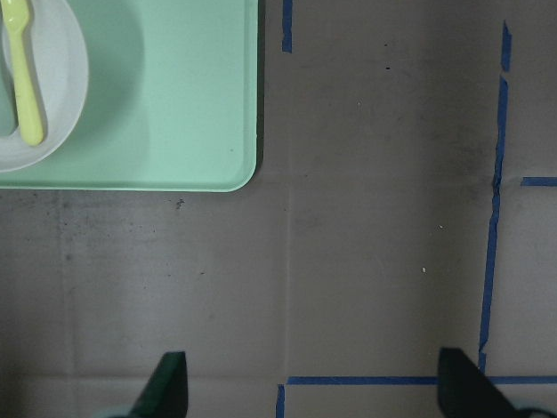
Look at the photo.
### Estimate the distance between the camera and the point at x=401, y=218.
46 centimeters.

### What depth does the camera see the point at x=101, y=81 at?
43 centimeters.

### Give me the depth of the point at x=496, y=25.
43 centimeters.

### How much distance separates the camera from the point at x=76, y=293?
46 centimeters.

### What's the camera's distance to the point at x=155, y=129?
44 centimeters.

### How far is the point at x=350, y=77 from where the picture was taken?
44 centimeters.

